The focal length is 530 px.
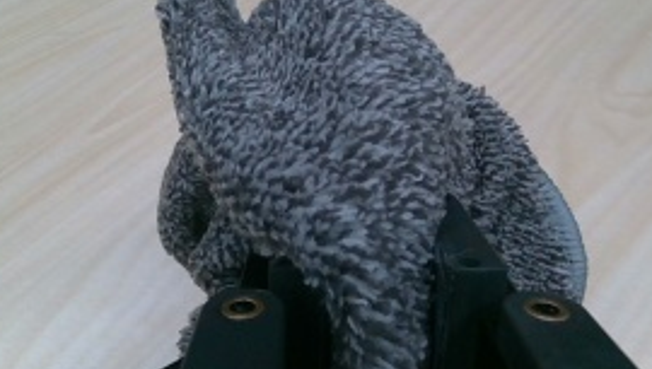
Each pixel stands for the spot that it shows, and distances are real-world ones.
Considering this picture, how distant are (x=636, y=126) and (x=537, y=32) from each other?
0.077 meters

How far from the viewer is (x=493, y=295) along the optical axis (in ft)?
0.246

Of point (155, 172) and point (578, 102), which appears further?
point (578, 102)

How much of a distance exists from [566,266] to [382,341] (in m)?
0.075

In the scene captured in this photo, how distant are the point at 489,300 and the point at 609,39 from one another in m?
0.281

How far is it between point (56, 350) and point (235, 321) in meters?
0.167

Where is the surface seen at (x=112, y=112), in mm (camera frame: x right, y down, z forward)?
(-108, -37, 265)

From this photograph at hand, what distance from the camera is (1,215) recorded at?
0.232m

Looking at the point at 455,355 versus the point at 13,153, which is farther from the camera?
the point at 13,153

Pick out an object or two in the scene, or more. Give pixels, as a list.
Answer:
- grey cloth [341,167]

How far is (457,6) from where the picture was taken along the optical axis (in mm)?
313

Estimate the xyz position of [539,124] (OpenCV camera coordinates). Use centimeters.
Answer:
(10.7, -3.0, 26.5)

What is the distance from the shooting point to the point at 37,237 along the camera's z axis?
0.742 feet

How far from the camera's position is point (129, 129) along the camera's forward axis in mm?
259

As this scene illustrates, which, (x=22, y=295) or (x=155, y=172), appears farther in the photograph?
(x=155, y=172)

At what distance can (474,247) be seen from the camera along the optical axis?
8.0cm

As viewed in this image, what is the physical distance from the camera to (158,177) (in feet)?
0.802

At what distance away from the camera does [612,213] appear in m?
0.237
